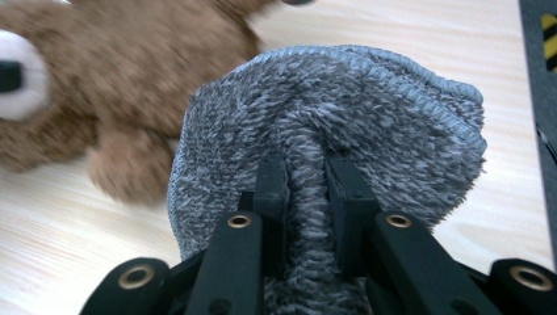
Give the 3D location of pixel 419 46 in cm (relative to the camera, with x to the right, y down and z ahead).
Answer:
(14.9, -11.7, 29.9)

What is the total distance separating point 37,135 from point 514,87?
42.3 centimetres

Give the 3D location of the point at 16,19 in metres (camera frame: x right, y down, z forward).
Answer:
(-0.210, -0.111, 0.229)

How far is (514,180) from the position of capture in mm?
217

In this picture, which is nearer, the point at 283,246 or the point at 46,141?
the point at 283,246

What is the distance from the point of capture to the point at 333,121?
0.10 meters

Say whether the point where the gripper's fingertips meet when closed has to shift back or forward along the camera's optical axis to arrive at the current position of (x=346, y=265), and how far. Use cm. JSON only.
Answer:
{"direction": "back", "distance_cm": 3.4}

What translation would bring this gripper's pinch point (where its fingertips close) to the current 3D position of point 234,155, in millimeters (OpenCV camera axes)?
(-26, -7, 2)

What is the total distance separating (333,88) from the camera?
10.0 centimetres

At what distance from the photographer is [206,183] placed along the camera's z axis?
120 mm

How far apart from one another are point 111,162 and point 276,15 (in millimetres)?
255

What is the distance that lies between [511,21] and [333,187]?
35.8 cm

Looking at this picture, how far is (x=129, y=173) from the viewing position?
0.712ft

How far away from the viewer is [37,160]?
25.7cm

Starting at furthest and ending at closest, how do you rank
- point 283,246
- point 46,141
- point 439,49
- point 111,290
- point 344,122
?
point 439,49, point 46,141, point 344,122, point 283,246, point 111,290

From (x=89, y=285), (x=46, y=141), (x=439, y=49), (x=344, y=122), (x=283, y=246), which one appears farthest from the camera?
(x=439, y=49)

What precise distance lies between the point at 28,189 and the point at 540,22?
5.693ft

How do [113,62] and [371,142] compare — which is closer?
[371,142]

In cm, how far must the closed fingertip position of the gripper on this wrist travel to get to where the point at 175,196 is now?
5.8

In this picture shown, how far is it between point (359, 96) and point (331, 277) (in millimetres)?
60

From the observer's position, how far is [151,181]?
0.731ft

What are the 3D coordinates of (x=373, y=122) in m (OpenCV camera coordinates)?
(0.034, -0.012, 0.101)

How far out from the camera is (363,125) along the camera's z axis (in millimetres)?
102

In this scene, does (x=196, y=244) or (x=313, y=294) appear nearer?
(x=313, y=294)

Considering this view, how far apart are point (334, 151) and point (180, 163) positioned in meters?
0.07

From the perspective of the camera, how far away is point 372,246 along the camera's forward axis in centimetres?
7.1

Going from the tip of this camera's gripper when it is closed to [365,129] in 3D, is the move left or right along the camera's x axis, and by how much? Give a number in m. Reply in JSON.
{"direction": "right", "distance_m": 0.023}
